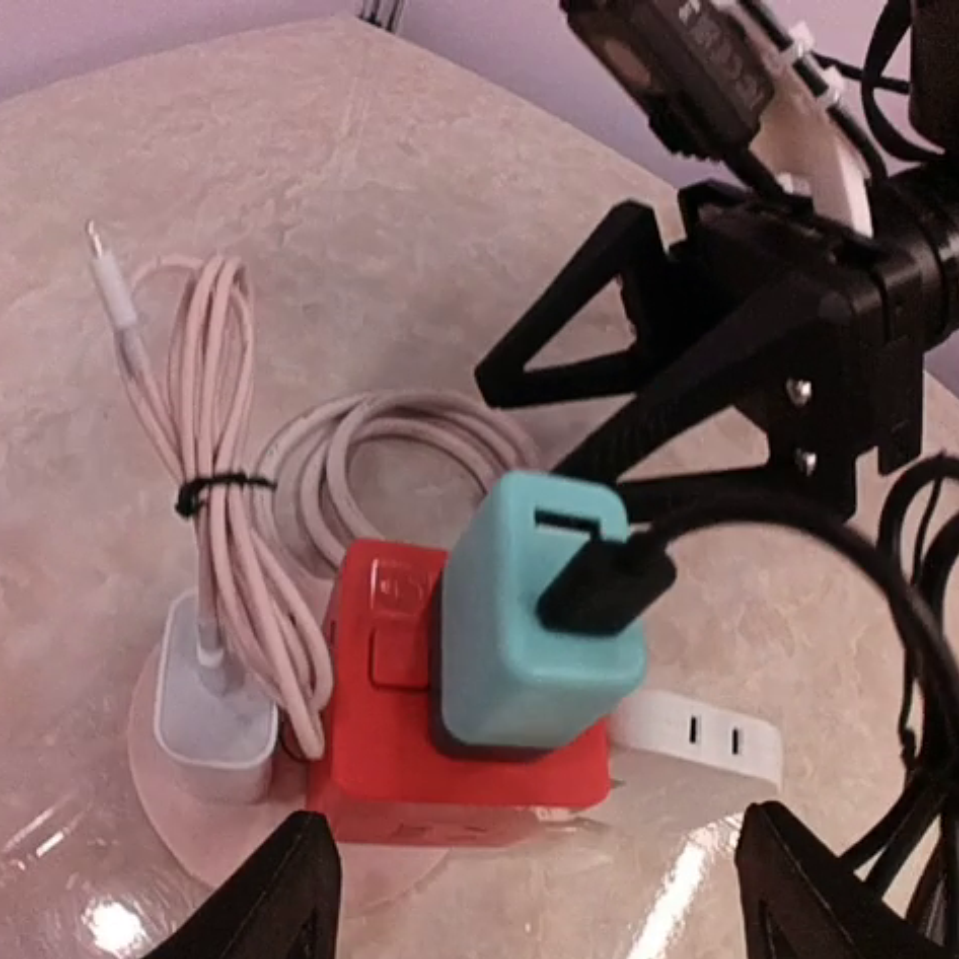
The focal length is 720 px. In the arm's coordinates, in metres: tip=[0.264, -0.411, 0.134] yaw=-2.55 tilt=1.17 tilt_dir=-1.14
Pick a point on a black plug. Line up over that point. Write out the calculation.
Black plug: pixel (613, 578)
Spot straight below the gripper: (399, 912)
Error right in the image ~ 0.005 m
Error up in the image ~ 0.032 m
Image right, in the arm's axes = (cos(yaw), sin(yaw)) = (cos(-2.55), sin(-2.55)) = (-0.830, -0.558)
Image up, in the arm's axes = (-sin(yaw), cos(yaw)) = (0.558, -0.830)
Move = error right * image right + error up * image up = 0.005 * (-0.830, -0.558) + 0.032 * (0.558, -0.830) = (0.014, -0.029) m
Target = tip + move = (0.264, -0.411) + (0.014, -0.029) = (0.278, -0.440) m
Distance to move = sqrt(0.014**2 + (-0.029)**2) = 0.032 m
Lined up already (within 0.02 m)? 0.032 >= 0.02, so no
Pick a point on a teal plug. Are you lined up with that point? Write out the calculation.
Teal plug: pixel (522, 684)
Spot straight below the gripper: (399, 912)
Error right in the image ~ -0.003 m
Error up in the image ~ 0.024 m
Image right, in the arm's axes = (cos(yaw), sin(yaw)) = (cos(-2.55), sin(-2.55)) = (-0.830, -0.558)
Image up, in the arm's axes = (-sin(yaw), cos(yaw)) = (0.558, -0.830)
Move = error right * image right + error up * image up = -0.003 * (-0.830, -0.558) + 0.024 * (0.558, -0.830) = (0.016, -0.018) m
Target = tip + move = (0.264, -0.411) + (0.016, -0.018) = (0.280, -0.429) m
Distance to move = sqrt(0.016**2 + (-0.018)**2) = 0.024 m
Lined up (within 0.02 m)? 0.024 >= 0.02, so no
